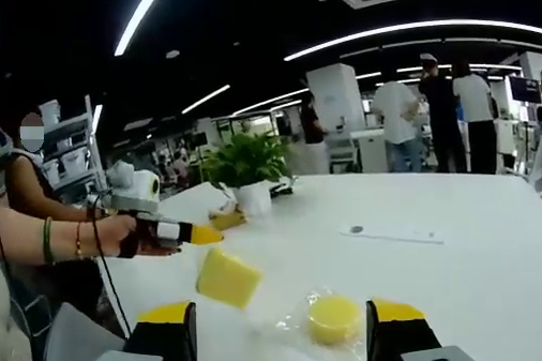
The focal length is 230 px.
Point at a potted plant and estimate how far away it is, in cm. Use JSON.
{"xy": [250, 161], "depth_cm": 82.6}
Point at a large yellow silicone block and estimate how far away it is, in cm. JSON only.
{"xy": [228, 281], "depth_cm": 31.8}
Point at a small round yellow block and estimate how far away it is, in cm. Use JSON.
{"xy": [333, 315], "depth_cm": 30.5}
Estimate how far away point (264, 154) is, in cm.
83.9
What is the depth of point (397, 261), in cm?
43.2
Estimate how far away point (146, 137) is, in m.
4.898
